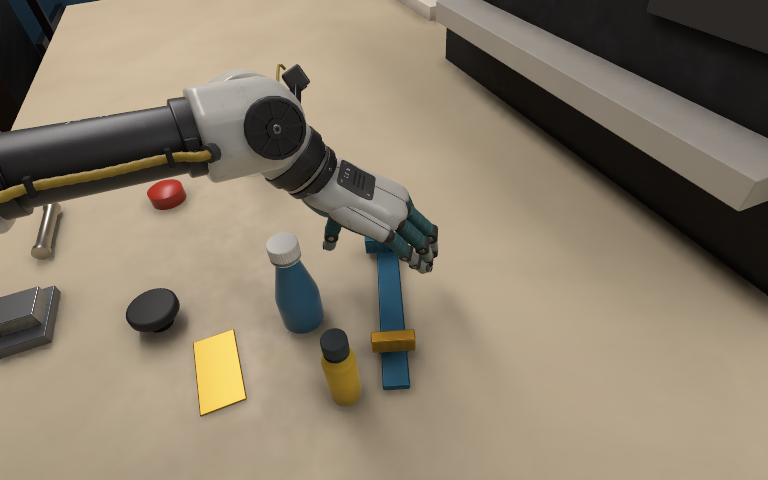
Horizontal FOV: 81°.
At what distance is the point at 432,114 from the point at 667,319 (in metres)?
0.58

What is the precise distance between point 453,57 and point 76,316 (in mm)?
933

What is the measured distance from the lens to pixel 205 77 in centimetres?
112.6

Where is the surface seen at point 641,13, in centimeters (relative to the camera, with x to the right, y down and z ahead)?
(33.9, -29.8, 58.8)

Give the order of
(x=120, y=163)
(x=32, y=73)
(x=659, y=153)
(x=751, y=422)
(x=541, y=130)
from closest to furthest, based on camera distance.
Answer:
(x=120, y=163)
(x=751, y=422)
(x=659, y=153)
(x=541, y=130)
(x=32, y=73)

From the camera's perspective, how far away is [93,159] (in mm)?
273

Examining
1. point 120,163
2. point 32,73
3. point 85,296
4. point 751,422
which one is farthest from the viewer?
point 32,73

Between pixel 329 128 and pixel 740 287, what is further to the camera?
pixel 329 128

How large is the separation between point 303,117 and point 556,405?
0.38 meters

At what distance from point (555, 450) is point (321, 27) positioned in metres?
1.30

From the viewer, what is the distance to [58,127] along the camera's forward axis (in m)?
0.27

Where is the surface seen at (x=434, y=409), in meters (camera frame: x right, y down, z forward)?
(0.053, 0.177, 0.465)

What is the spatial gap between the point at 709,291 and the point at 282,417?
20.95 inches

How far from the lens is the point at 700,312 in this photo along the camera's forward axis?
0.53 meters

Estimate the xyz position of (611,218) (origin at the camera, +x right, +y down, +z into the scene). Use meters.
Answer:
(0.337, -0.032, 0.661)

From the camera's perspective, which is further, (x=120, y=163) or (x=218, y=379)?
(x=218, y=379)

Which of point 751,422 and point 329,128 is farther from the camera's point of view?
point 329,128

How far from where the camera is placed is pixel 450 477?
0.42 meters

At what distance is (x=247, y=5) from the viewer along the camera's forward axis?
1560 mm

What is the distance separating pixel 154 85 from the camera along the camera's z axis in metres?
1.11

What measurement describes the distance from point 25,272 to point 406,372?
579mm

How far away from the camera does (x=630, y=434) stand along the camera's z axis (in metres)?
0.43

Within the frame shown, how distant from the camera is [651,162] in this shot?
64.2cm
